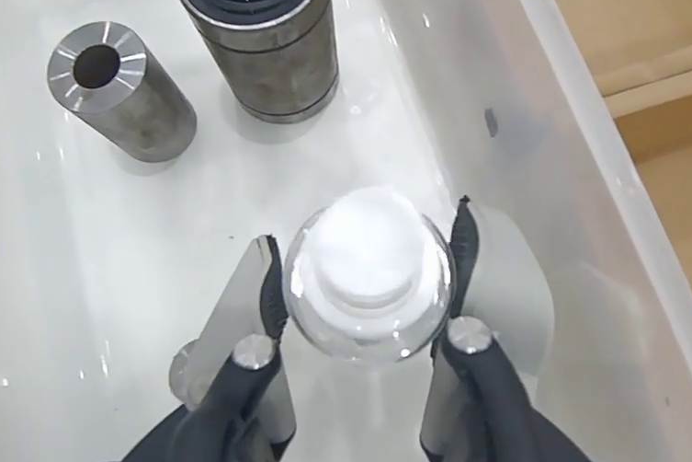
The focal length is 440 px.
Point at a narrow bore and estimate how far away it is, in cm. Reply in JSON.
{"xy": [96, 67], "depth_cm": 16.6}
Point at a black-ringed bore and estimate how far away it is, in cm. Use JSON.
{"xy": [267, 36], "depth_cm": 14.5}
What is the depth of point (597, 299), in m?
0.124
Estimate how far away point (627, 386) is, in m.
0.123
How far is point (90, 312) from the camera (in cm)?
19.5
